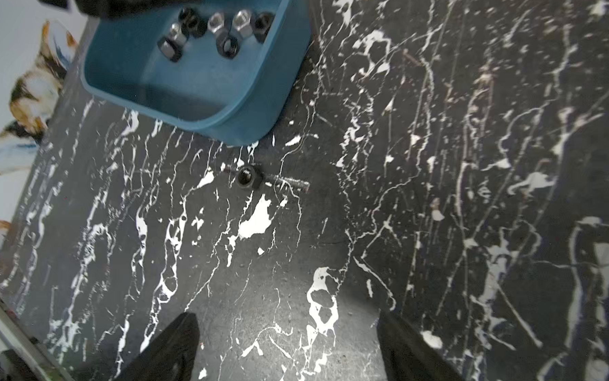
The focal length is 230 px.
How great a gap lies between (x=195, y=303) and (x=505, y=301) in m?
0.232

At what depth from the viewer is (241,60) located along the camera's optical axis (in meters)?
0.248

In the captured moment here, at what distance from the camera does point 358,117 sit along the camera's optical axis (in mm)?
193

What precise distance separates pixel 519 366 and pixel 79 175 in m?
0.493

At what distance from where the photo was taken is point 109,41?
0.255m

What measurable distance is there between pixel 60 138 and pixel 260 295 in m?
0.435

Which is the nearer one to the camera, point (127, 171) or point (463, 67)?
point (463, 67)

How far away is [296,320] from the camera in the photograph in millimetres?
175

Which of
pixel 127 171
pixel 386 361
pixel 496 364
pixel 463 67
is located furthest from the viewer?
pixel 127 171

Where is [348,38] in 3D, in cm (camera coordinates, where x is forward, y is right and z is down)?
(21.3, 3.9, -12.9)

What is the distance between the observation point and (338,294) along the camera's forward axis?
170 mm

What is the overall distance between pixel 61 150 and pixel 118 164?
0.519 feet

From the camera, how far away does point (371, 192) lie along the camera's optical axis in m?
0.178

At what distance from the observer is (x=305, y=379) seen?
16.5 cm

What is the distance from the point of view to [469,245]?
0.152 metres

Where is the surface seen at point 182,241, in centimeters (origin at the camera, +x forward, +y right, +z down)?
(22.7, -12.7, 4.9)

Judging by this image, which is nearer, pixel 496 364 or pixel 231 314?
pixel 496 364

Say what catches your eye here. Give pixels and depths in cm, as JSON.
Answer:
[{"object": "bench", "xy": [466, 197], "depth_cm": 15.8}, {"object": "loose black nut", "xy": [247, 177], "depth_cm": 21.3}]
